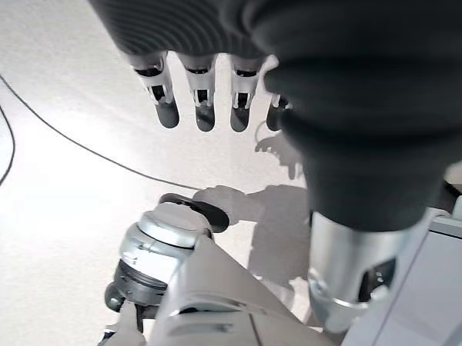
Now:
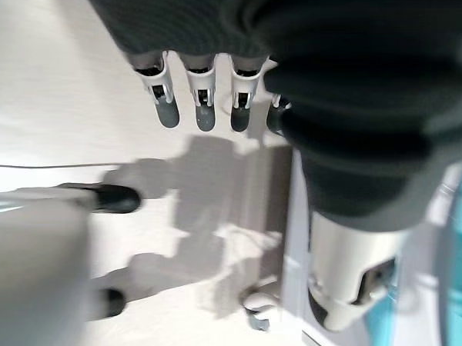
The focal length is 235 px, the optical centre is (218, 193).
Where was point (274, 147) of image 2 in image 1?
hidden
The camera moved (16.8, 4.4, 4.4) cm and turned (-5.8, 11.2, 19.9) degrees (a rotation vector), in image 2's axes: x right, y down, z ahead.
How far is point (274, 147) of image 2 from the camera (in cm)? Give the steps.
Same point in image 1: hidden, so can't triangulate
Depth ≈ 78.8 cm
